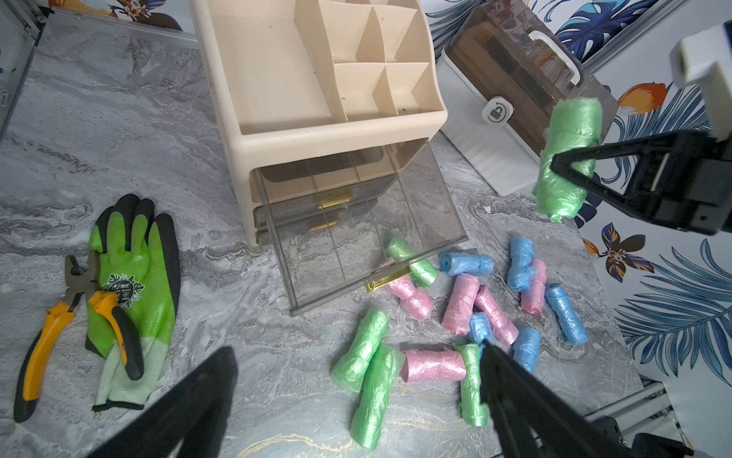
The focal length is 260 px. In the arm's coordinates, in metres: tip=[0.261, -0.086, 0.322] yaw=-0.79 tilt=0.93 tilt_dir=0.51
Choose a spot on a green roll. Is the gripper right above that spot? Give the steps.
Green roll: pixel (349, 369)
Spot straight below the gripper: (286, 344)
Error right in the image ≈ 0.086 m
Error up in the image ≈ -0.031 m
Image right, in the arm's axes = (cos(yaw), sin(yaw)) = (cos(-0.79), sin(-0.79)) = (0.704, -0.710)
Image up, in the arm's axes = (-sin(yaw), cos(yaw)) = (0.710, 0.704)
Move = error right × image right + error up × image up = 0.086 × (0.704, -0.710) + (-0.031) × (0.710, 0.704) = (0.039, -0.083) m
Target = tip + move = (0.261, -0.086) + (0.039, -0.083) = (0.300, -0.169) m
Distance to move = √(0.039² + (-0.083)²) = 0.092 m
Lined up (within 0.02 m)? 0.092 ≥ 0.02, so no
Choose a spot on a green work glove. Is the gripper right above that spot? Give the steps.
Green work glove: pixel (135, 244)
Spot straight below the gripper: (286, 344)
Error right in the image ≈ -0.204 m
Error up in the image ≈ 0.114 m
Image right, in the arm's axes = (cos(yaw), sin(yaw)) = (cos(-0.79), sin(-0.79)) = (0.704, -0.710)
Image up, in the arm's axes = (-sin(yaw), cos(yaw)) = (0.710, 0.704)
Move = error right × image right + error up × image up = -0.204 × (0.704, -0.710) + 0.114 × (0.710, 0.704) = (-0.063, 0.225) m
Target = tip + move = (0.261, -0.086) + (-0.063, 0.225) = (0.198, 0.139) m
Distance to move = √((-0.063)² + 0.225²) = 0.234 m
Lined up (within 0.02 m)? 0.234 ≥ 0.02, so no
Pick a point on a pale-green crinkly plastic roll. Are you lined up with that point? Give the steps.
Pale-green crinkly plastic roll: pixel (474, 411)
Spot straight below the gripper: (286, 344)
Error right in the image ≈ 0.289 m
Error up in the image ≈ -0.092 m
Image right, in the arm's axes = (cos(yaw), sin(yaw)) = (cos(-0.79), sin(-0.79)) = (0.704, -0.710)
Image up, in the arm's axes = (-sin(yaw), cos(yaw)) = (0.710, 0.704)
Move = error right × image right + error up × image up = 0.289 × (0.704, -0.710) + (-0.092) × (0.710, 0.704) = (0.138, -0.270) m
Target = tip + move = (0.261, -0.086) + (0.138, -0.270) = (0.399, -0.356) m
Distance to move = √(0.138² + (-0.270)²) = 0.303 m
Lined up (within 0.02 m)? 0.303 ≥ 0.02, so no
